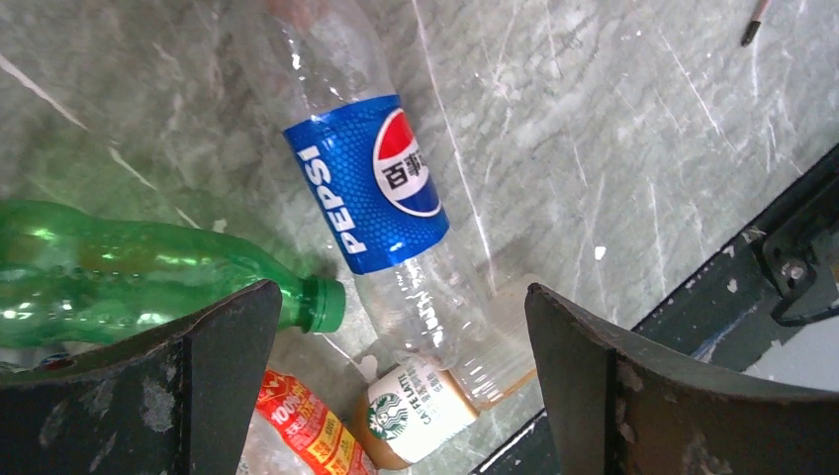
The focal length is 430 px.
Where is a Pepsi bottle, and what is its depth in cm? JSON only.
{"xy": [310, 53], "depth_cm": 18.4}
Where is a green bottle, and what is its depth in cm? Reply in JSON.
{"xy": [103, 277], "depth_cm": 17.6}
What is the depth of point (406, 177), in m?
0.196
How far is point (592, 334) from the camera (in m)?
0.096
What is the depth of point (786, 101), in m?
0.300
